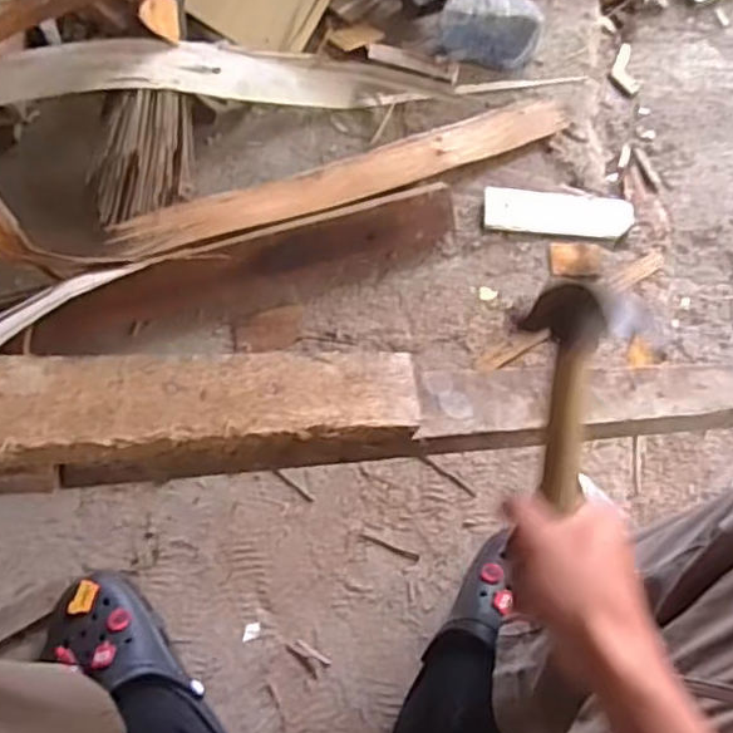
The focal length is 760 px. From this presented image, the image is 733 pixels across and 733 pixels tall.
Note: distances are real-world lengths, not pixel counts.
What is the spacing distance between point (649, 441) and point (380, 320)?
0.357 m

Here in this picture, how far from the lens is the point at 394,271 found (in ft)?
3.169

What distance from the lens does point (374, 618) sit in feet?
2.655

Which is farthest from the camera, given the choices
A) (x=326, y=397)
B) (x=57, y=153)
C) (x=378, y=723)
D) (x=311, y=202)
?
(x=57, y=153)

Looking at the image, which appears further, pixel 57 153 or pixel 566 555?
pixel 57 153

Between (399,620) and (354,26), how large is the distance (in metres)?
0.843

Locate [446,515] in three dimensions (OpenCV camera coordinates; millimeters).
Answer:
(92, 166, 847)

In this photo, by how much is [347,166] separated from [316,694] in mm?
636

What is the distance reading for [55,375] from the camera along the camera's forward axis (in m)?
0.482

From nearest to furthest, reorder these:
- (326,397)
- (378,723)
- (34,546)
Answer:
(326,397)
(378,723)
(34,546)

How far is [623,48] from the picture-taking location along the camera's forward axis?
3.727 feet

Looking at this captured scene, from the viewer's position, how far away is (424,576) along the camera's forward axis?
2.703ft

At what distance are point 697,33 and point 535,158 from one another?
0.409 metres

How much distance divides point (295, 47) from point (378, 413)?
2.414ft

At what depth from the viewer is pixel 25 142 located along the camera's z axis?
105.4 cm

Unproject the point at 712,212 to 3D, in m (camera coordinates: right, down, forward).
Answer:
(0.490, -0.217, 1.032)

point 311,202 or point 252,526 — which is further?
point 311,202

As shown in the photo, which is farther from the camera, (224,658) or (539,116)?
(539,116)

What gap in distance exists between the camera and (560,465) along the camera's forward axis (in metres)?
0.461

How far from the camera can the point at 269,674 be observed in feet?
2.581

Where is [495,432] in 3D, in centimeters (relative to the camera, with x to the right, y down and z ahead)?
(10.9, 5.4, 62.3)

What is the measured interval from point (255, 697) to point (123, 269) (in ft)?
1.591

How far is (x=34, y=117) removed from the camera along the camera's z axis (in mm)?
1064
